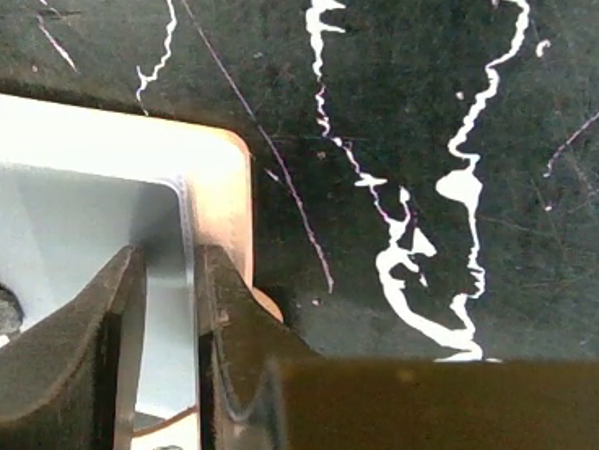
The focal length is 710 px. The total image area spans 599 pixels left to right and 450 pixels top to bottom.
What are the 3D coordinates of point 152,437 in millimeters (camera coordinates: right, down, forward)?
(-43, 62, 206)

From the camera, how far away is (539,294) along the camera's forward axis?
132 millimetres

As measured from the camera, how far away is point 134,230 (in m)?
0.147

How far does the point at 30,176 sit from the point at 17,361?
0.073 metres

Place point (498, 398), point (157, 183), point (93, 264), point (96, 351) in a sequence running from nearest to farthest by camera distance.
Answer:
point (498, 398), point (96, 351), point (157, 183), point (93, 264)

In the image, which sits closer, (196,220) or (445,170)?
(445,170)

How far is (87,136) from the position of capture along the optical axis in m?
0.134

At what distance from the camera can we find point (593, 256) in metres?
0.123

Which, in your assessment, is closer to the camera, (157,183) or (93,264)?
(157,183)

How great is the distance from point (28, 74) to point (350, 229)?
0.070 m

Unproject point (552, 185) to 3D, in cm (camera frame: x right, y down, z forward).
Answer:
(3.9, -0.6, 11.6)

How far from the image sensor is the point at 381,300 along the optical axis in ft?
0.477

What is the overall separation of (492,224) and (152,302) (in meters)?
0.078

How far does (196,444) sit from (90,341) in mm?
124

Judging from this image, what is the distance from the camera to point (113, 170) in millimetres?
138

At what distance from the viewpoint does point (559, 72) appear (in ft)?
0.337

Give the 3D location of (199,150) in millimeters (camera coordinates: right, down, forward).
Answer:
(-19, -14, 129)

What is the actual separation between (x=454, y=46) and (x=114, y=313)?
6.3cm

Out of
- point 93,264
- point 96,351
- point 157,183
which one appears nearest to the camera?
point 96,351

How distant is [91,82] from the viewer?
0.129m

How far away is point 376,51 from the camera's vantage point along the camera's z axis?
10.8cm

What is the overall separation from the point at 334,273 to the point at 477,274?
1.07 inches

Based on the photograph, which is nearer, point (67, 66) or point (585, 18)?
point (585, 18)
